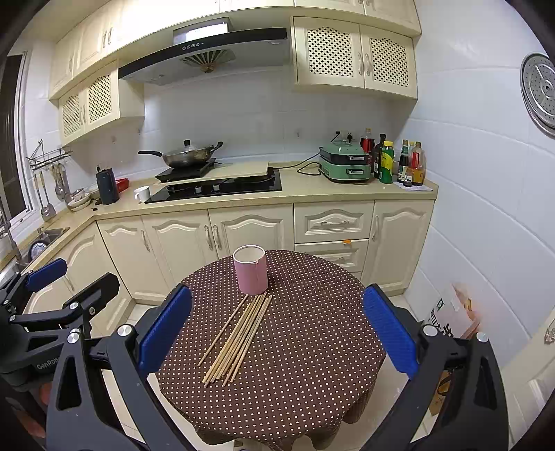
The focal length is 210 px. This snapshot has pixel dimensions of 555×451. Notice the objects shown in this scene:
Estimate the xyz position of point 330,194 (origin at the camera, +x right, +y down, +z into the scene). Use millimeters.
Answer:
(241, -143, 928)

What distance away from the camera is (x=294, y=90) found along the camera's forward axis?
1.17 m

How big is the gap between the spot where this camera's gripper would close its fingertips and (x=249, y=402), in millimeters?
309

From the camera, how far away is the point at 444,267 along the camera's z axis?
854mm

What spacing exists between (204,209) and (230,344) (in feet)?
2.26

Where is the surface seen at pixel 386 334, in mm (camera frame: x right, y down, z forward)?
(51, 51, 80)

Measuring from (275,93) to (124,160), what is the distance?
1.26m

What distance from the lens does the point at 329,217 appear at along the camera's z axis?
98.0cm

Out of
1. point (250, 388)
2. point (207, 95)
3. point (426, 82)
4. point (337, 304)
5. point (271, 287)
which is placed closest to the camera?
point (250, 388)

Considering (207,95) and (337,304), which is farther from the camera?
(207,95)

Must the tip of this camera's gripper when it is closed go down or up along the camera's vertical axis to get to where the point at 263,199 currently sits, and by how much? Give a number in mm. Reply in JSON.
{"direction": "up", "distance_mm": 151}

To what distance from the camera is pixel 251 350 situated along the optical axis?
380 mm

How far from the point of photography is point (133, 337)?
6.1 centimetres

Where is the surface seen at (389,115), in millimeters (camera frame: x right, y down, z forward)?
(801, -785, 1221)

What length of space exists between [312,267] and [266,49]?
3.398ft

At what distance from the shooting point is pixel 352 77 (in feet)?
2.88

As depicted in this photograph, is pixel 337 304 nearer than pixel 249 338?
No

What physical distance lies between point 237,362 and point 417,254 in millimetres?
1214

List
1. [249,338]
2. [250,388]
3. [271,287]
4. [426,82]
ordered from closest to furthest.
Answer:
[250,388] → [249,338] → [271,287] → [426,82]

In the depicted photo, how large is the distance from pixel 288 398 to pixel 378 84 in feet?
4.41

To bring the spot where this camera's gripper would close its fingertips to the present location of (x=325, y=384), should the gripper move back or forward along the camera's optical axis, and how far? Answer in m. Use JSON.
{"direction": "forward", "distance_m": 0.172}

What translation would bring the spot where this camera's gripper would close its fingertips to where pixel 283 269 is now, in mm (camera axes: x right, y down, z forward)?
(19, 91, 486)

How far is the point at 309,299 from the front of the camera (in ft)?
1.66

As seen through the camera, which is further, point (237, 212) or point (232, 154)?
point (232, 154)

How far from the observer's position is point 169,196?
103.3cm

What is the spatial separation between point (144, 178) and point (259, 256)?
140.3 centimetres

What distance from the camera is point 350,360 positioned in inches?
13.37
